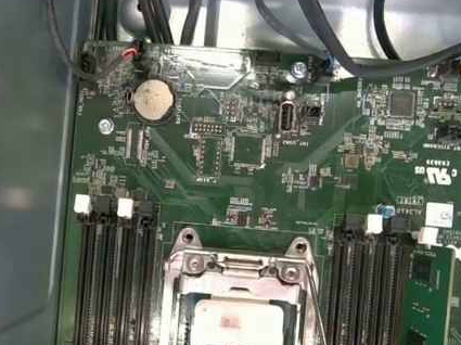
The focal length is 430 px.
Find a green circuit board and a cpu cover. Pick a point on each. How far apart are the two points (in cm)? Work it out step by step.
Green circuit board: at (345, 162), depth ≈ 21.0 cm
Cpu cover: at (240, 271), depth ≈ 20.8 cm
Difference in the image plane ≈ 7.4 cm
Depth difference = 21.0 - 20.8 = 0.2 cm
Total distance = sqrt(difference in the image plane^2 + depth difference^2) = sqrt(7.4^2 + 0.2^2) = 7.4 cm
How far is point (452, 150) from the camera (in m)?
0.210
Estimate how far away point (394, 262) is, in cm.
20.6
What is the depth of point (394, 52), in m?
0.215
